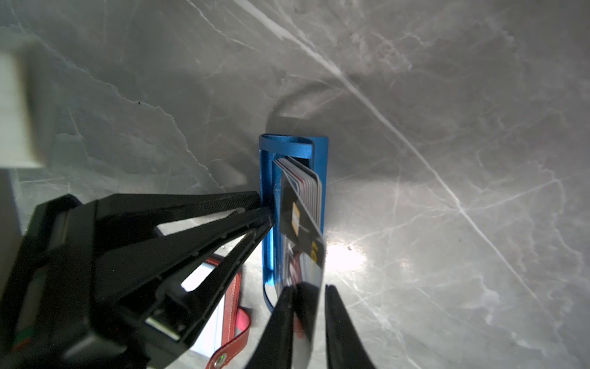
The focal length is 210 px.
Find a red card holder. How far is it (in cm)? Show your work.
Pixel: (236, 318)
Endpoints: (223, 319), (250, 326)
Apparent size = sqrt((250 - 223)**2 + (326 - 319)**2) = 28 px
Physical size ~ 2.4 cm
Depth = focal length * physical size / apparent size = 210 * 2.4 / 28 = 18.0 cm
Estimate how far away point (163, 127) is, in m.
0.160
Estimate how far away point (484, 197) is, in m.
0.126
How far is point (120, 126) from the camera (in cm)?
16.7
